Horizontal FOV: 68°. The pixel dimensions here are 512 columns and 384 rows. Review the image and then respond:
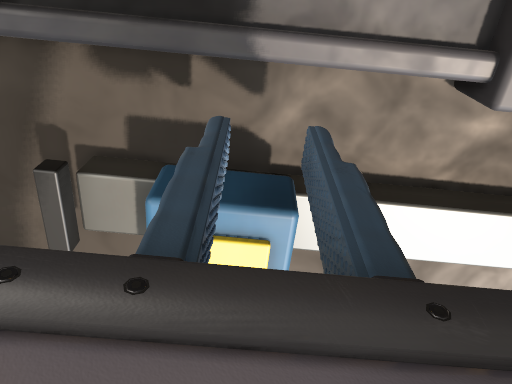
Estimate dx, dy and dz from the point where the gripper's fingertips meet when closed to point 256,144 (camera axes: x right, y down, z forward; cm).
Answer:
(-0.6, -0.9, 7.9)

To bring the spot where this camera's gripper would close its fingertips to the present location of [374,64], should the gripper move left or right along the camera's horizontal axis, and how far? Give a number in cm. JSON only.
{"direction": "right", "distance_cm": 6.0}

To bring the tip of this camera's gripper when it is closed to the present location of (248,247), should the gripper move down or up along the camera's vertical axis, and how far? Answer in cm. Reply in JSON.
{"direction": "down", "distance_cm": 5.9}

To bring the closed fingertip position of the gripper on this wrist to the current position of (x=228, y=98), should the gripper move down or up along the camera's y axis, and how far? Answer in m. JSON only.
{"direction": "up", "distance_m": 0.039}

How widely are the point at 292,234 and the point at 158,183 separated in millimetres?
86

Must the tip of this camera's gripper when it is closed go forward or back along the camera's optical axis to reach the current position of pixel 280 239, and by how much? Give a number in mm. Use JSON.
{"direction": "forward", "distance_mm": 20}

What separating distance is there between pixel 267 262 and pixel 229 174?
0.207ft

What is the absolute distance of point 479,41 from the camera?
0.220 m

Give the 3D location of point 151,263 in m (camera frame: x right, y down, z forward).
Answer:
(-0.021, 0.015, 0.078)

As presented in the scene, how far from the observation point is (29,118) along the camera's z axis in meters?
0.278

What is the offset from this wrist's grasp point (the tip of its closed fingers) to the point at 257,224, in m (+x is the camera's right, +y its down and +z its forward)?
(-0.005, 0.046, 0.015)

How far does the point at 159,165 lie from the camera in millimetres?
285

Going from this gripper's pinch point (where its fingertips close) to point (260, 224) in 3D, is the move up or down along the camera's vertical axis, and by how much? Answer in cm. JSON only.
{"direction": "down", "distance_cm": 4.6}

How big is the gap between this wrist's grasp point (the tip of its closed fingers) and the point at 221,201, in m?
0.044

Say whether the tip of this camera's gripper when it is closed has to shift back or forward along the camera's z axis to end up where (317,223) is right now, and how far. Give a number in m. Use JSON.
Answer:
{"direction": "back", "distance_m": 0.056}

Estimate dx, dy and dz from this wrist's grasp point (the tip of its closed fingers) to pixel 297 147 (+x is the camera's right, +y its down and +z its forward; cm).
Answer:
(2.5, -0.7, 8.0)

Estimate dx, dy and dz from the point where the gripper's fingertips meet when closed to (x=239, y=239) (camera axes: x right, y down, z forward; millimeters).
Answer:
(-16, 55, 17)

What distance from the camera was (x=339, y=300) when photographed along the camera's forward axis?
0.244 feet

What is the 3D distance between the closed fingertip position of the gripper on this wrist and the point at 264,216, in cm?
4.3

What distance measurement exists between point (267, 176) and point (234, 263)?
6.3 cm
